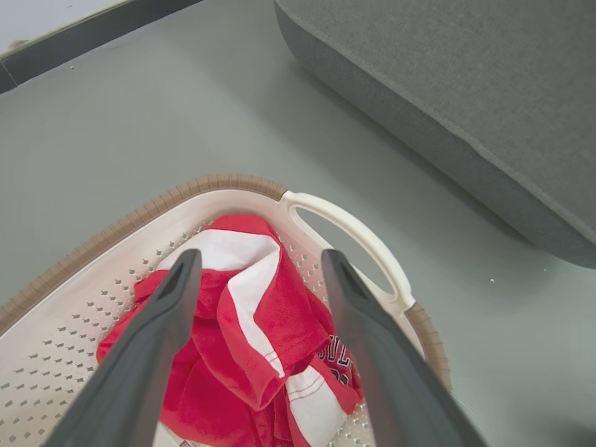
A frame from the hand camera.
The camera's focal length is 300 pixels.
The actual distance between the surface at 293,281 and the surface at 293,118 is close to 357 mm.
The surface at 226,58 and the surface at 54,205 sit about 399 mm from each other.
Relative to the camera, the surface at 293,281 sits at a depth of 261 mm.
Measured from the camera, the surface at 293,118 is 533 mm away.
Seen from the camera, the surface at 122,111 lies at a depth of 481 mm.
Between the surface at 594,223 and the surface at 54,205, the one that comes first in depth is the surface at 594,223.
